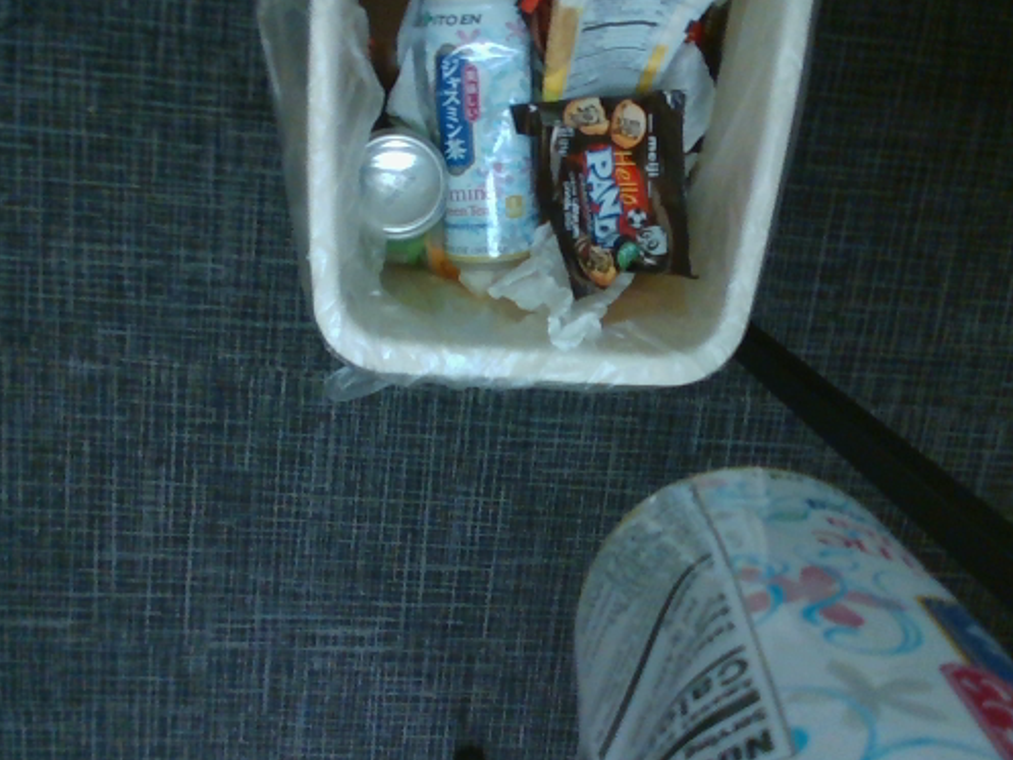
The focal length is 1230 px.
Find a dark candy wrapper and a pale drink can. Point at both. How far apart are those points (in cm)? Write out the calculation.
Dark candy wrapper: at (614, 188), depth ~ 62.9 cm
Pale drink can: at (475, 127), depth ~ 61.8 cm
Gap in the image plane ~ 7.6 cm
Depth gap = 62.9 - 61.8 = 1.1 cm
Distance = sqrt(gap in the image plane**2 + depth gap**2) = sqrt(7.6**2 + 1.1**2) = 7.7 cm
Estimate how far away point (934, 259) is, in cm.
98.4
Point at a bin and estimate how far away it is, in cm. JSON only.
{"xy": [749, 188], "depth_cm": 59.1}
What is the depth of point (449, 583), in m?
1.027
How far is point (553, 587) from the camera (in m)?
1.039
